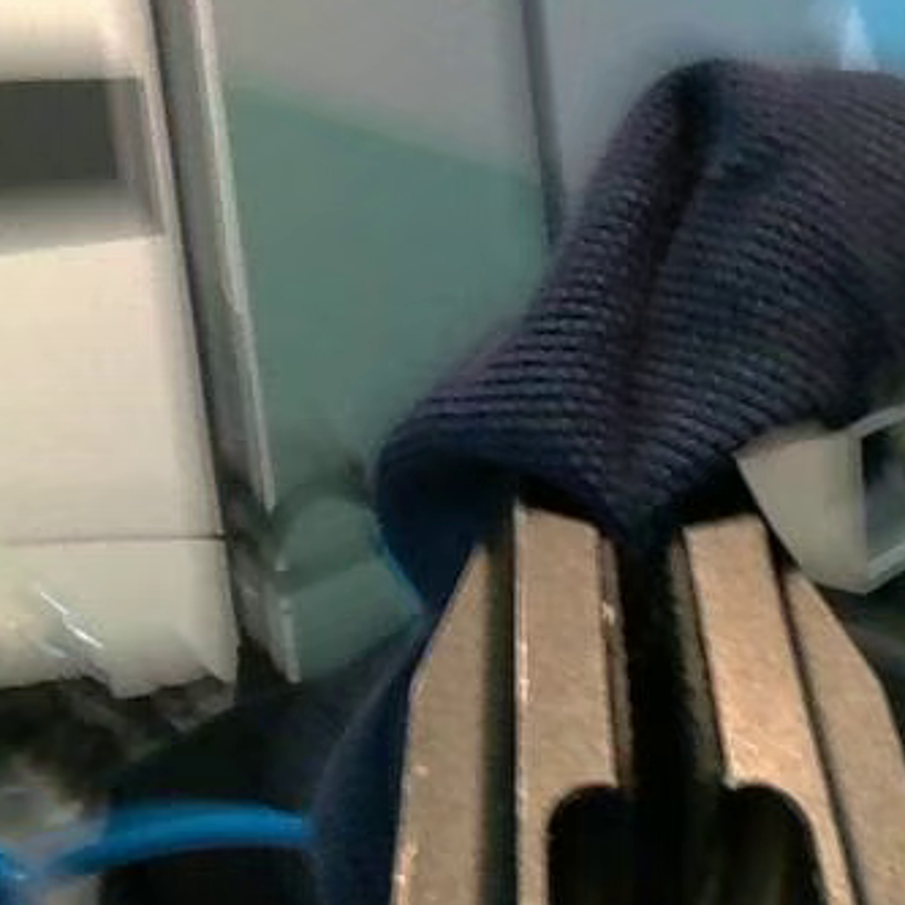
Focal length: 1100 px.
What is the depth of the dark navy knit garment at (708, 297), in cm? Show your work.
Physical span ~ 2.8 cm
Edge pixels: (604, 162), (801, 419)
Span in the image = sqrt((801 - 604)**2 + (419 - 162)**2) = 324 px
Distance from the camera = focal length * physical span / span in the image = 1100 * 2.8 / 324 = 9.5 cm
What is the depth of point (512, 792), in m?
0.066
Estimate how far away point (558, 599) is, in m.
0.074
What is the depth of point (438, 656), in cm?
7.4
